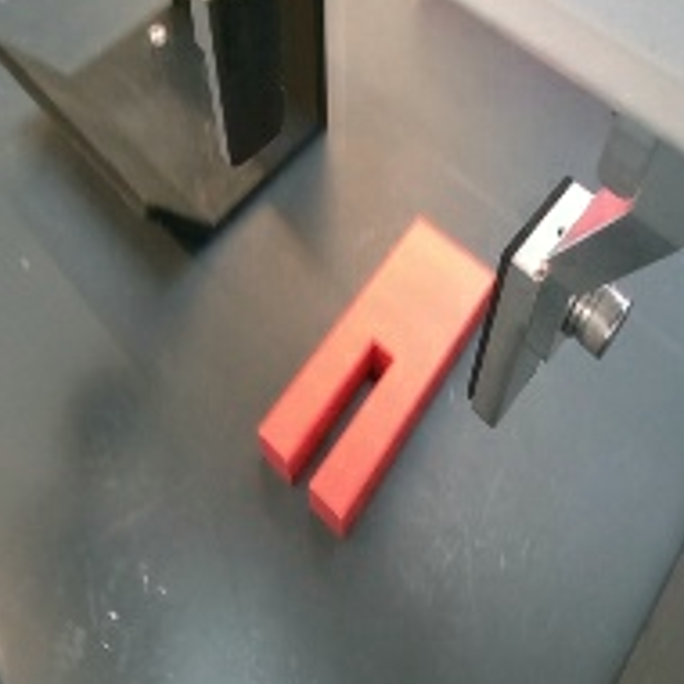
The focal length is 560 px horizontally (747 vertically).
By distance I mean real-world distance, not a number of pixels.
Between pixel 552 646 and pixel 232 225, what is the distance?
0.609ft

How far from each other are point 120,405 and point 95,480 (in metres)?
0.025

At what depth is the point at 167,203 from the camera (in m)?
0.233

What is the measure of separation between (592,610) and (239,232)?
7.27 inches

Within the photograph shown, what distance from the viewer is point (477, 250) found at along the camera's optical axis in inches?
10.11

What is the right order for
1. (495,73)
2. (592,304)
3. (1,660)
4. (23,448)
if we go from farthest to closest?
(495,73), (23,448), (1,660), (592,304)

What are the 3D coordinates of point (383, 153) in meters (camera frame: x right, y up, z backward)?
(0.021, 0.071, -0.283)

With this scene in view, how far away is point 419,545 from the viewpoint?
19.9 centimetres

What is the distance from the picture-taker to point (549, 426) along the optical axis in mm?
219

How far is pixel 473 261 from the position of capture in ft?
0.769

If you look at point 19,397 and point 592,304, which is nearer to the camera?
point 592,304

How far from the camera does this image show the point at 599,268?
9.6 cm

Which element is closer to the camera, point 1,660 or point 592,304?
point 592,304

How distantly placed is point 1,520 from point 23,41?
22.5cm

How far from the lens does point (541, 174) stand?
277 millimetres

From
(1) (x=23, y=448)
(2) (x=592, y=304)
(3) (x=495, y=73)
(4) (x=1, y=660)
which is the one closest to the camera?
(2) (x=592, y=304)

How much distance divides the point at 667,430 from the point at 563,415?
4.0 centimetres

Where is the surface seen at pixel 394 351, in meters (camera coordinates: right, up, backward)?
(0.020, -0.003, -0.215)

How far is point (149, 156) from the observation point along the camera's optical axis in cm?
27.2

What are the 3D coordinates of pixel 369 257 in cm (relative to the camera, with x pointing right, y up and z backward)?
(1.2, 2.9, -25.5)

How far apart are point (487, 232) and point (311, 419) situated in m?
0.114

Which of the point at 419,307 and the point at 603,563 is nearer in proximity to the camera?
the point at 603,563

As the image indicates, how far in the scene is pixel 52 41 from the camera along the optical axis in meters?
0.323
